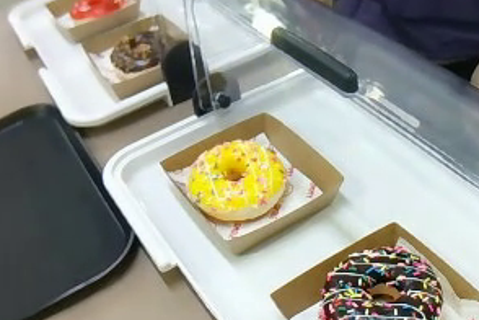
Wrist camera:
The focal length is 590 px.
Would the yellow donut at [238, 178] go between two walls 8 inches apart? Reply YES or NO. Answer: YES
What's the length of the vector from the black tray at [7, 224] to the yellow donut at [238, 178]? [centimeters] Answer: 26.4 centimeters
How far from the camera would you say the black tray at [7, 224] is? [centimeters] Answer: 57.7 centimeters
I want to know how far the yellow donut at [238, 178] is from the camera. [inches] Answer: 22.0 inches
